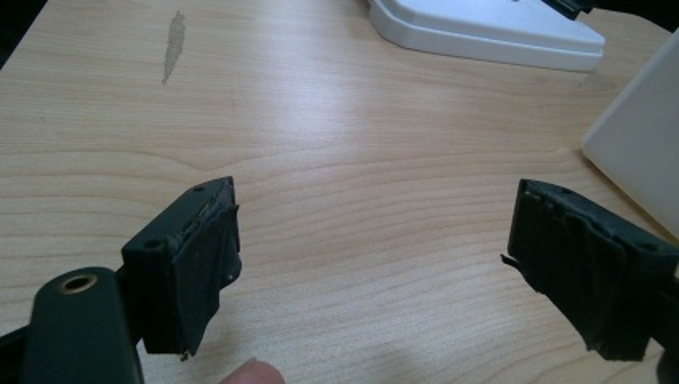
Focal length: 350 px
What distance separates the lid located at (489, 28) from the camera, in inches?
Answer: Somewhere near 11.8 inches.
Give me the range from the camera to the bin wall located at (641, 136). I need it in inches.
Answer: Roughly 8.3 inches.
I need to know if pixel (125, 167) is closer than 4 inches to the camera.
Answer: no
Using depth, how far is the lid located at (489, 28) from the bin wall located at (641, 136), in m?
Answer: I'd say 0.151 metres.
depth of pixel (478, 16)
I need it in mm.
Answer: Roughly 303 millimetres from the viewpoint.
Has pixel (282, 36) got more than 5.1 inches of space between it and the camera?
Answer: yes
